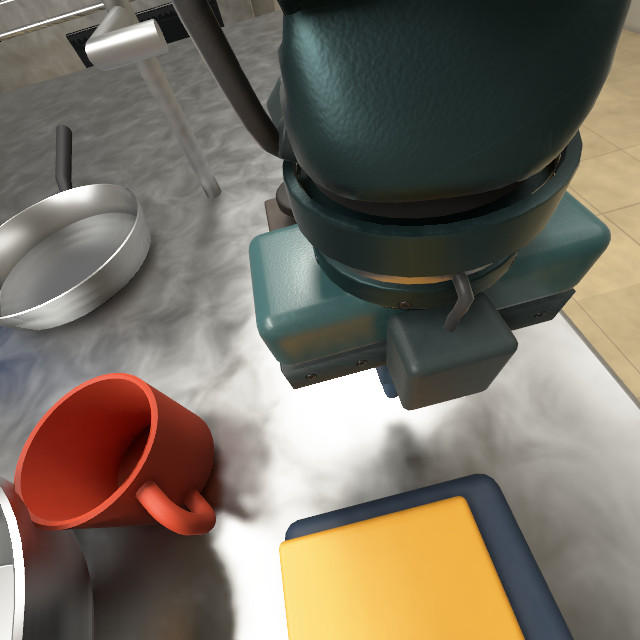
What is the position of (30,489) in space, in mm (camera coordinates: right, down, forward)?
(-173, 101, 185)

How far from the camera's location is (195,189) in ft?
1.602

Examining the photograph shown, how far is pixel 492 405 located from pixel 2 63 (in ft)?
6.611

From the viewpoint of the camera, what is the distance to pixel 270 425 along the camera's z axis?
0.859 feet

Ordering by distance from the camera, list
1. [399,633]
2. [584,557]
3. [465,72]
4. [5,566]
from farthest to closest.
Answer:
[5,566]
[584,557]
[399,633]
[465,72]

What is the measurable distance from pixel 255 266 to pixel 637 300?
5.468 feet

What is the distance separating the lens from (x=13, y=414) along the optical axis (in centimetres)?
31.3

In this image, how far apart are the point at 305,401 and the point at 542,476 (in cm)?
17.8

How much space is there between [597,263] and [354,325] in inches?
67.45

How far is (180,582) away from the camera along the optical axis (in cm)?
21.3

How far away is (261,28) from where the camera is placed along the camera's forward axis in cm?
91.9

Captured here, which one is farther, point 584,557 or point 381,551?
point 584,557

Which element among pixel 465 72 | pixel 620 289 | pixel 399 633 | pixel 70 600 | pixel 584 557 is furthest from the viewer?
pixel 620 289

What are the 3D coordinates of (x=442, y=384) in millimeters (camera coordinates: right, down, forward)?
(37, 20, 94)

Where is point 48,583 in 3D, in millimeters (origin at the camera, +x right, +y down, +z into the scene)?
(-135, 131, 154)

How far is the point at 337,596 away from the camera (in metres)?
0.129

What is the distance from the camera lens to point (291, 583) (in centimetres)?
13.4

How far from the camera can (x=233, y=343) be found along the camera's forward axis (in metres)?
0.314

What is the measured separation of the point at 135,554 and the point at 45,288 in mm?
361

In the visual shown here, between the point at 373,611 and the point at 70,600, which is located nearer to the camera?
the point at 373,611

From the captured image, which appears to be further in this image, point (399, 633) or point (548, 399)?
point (548, 399)

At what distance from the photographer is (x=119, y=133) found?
666 mm

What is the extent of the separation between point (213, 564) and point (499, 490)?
0.195m
